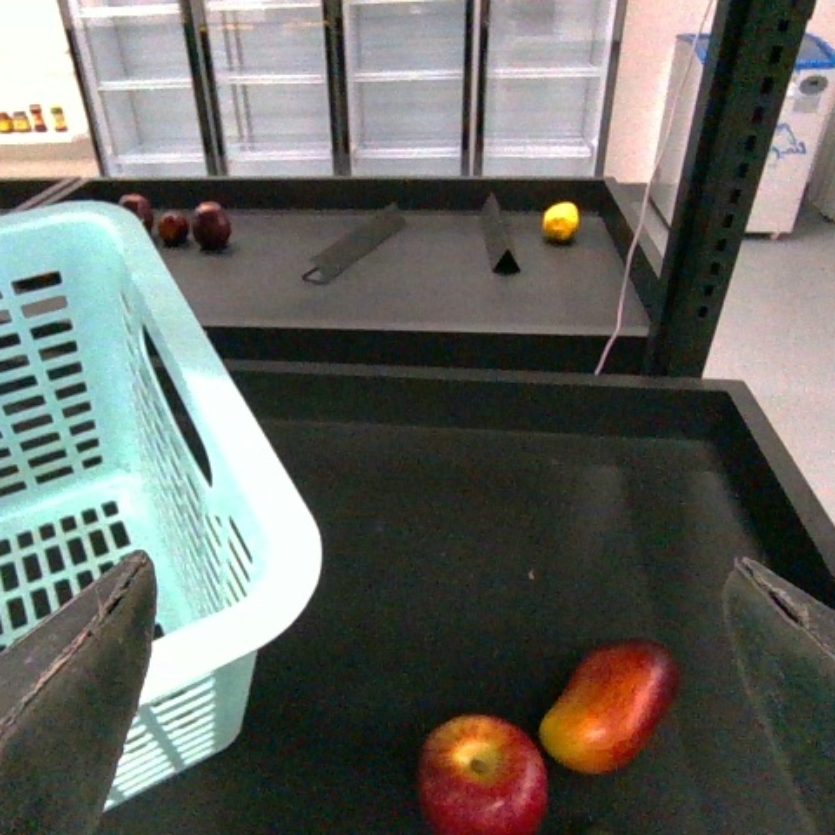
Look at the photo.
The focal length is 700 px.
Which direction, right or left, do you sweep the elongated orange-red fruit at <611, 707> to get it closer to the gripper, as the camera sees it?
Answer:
left
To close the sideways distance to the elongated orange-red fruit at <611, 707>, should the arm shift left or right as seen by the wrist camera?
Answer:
right
